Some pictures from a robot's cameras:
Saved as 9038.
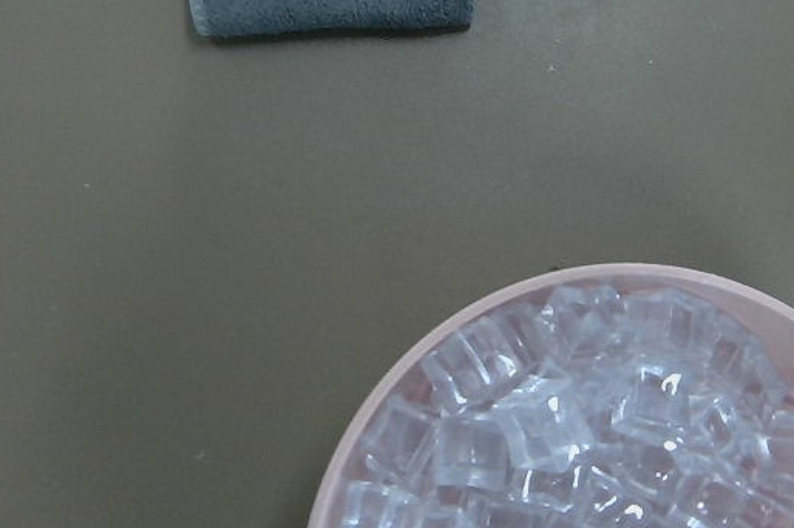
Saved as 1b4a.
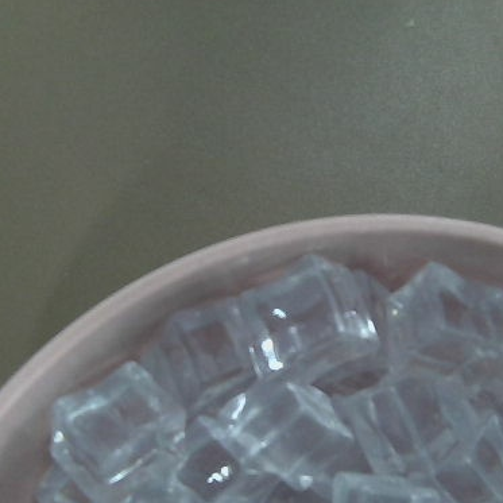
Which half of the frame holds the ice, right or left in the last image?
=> left
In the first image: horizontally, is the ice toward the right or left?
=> right
